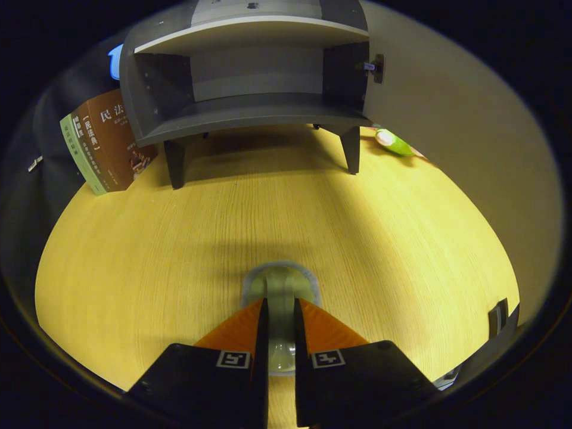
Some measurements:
estimated depth of the wooden tabletop seen at [164, 250]: 23.7 cm
measured depth of pixel [228, 198]: 31.4 cm
d(pixel [321, 247], pixel [123, 242]): 32.2 cm
